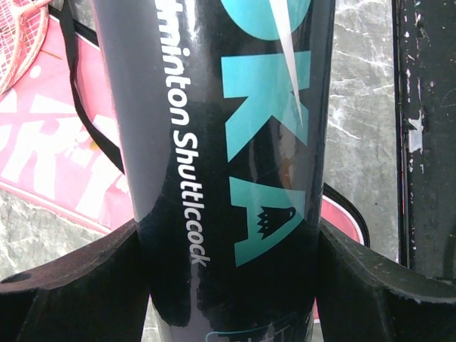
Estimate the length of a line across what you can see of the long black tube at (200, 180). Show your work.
True span ≈ 5.7 cm
Edges: (129, 180), (322, 180)
Span in the image = 322 − 129 = 193 px
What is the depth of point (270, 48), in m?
0.072
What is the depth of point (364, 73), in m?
0.297
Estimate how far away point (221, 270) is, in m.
0.095
